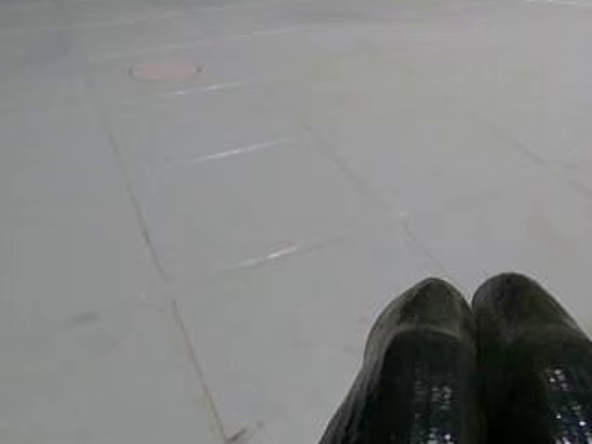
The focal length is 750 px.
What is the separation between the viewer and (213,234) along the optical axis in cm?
33.8

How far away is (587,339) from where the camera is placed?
75mm

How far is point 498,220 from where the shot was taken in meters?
0.341

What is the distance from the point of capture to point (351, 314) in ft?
0.913

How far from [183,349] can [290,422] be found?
0.179 feet

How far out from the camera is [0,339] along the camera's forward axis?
27.6 centimetres

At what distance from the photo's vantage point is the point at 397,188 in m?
0.375

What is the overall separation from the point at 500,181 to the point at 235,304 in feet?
0.542

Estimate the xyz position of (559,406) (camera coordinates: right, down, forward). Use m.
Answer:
(0.023, 0.016, 0.064)

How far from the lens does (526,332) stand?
7.4 cm

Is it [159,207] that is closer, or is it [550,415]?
[550,415]

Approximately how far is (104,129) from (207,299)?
0.200 meters

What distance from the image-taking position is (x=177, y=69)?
564 millimetres

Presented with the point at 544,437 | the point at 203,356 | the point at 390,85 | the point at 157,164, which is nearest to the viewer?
the point at 544,437

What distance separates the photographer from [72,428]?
0.765ft

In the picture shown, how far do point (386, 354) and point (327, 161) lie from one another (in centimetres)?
34.0

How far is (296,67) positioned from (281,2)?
30.1 centimetres

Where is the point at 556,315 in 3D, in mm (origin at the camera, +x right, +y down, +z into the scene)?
(29, 11, 82)

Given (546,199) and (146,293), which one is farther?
(546,199)

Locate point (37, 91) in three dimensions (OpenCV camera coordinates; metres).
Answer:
(-0.166, -0.085, 0.523)

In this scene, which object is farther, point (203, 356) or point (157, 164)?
point (157, 164)

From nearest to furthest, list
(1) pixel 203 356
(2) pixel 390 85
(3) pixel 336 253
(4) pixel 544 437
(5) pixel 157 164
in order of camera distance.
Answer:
(4) pixel 544 437, (1) pixel 203 356, (3) pixel 336 253, (5) pixel 157 164, (2) pixel 390 85

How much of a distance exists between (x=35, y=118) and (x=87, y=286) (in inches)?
8.09
